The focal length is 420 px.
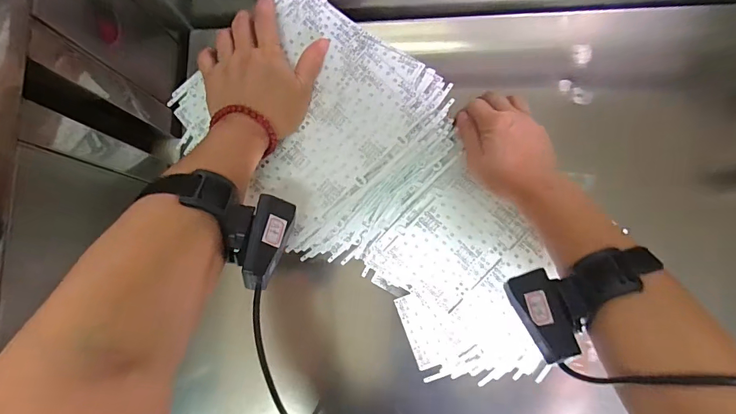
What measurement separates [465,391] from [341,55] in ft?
1.53

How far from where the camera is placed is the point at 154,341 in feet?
0.74

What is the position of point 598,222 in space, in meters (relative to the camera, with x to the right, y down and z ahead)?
(0.177, 0.012, 0.324)

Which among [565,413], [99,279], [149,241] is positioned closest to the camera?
[99,279]

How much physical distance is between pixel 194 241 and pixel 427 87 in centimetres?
25.2

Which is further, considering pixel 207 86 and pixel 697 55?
pixel 697 55

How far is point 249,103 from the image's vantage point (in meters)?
0.36

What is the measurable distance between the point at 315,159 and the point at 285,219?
0.08 m

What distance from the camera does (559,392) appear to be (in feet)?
1.71

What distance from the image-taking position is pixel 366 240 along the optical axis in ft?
1.34

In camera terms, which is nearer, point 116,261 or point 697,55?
point 116,261

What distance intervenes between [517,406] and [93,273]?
0.52m

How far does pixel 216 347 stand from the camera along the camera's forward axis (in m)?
0.45

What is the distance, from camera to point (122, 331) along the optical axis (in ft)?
0.70

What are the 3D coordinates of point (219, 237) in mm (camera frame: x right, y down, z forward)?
(-104, 22, 290)

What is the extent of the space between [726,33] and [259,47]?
0.57 metres

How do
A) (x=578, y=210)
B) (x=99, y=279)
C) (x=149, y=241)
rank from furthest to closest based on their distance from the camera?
(x=578, y=210), (x=149, y=241), (x=99, y=279)

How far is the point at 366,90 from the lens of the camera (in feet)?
1.28

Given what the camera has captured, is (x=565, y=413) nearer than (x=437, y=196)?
No

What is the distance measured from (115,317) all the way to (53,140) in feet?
0.97

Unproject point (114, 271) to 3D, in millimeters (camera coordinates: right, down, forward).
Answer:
(-141, 36, 230)

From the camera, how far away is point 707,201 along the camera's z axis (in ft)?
1.86

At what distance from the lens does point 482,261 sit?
39.6cm
